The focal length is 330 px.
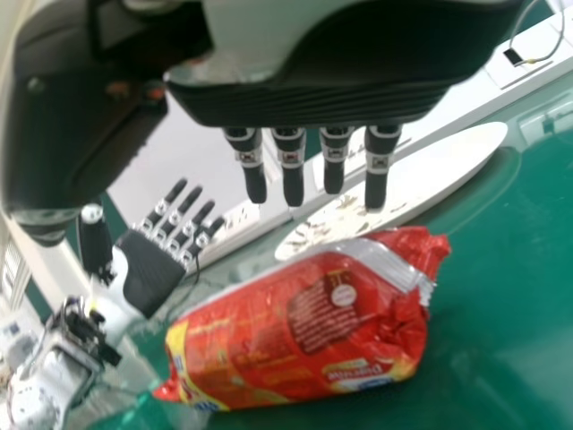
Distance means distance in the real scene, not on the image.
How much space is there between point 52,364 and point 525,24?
0.80 m

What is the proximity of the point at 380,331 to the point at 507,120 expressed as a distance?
1.324 ft

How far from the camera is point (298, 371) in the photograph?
0.343 ft

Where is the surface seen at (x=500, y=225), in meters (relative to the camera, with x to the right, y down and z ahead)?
(0.105, 0.008, 0.170)

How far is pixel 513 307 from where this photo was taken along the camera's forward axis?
0.11m

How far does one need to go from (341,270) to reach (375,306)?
16 mm

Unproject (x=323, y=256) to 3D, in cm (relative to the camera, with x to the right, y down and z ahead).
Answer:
(0.4, 1.6, 11.7)

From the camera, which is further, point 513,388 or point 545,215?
point 545,215

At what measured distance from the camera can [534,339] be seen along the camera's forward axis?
0.09 m

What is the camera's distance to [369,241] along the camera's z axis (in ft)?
0.40

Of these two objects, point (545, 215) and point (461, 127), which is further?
point (461, 127)

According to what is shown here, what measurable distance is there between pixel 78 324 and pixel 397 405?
0.793 feet

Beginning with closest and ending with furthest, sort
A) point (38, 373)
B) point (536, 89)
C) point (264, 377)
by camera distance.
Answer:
point (264, 377) → point (38, 373) → point (536, 89)

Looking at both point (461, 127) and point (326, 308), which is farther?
point (461, 127)

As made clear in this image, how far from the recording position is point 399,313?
10.3 centimetres

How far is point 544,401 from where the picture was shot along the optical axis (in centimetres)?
6.7

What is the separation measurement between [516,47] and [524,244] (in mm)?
528

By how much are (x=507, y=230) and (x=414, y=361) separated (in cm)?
10.1

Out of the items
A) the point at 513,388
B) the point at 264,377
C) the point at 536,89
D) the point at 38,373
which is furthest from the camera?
the point at 536,89

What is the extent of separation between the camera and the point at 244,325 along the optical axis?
0.12 meters

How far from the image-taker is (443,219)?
0.22m

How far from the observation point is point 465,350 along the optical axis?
10.5cm

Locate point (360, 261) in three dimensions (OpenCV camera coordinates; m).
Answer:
(0.017, 0.017, 0.112)
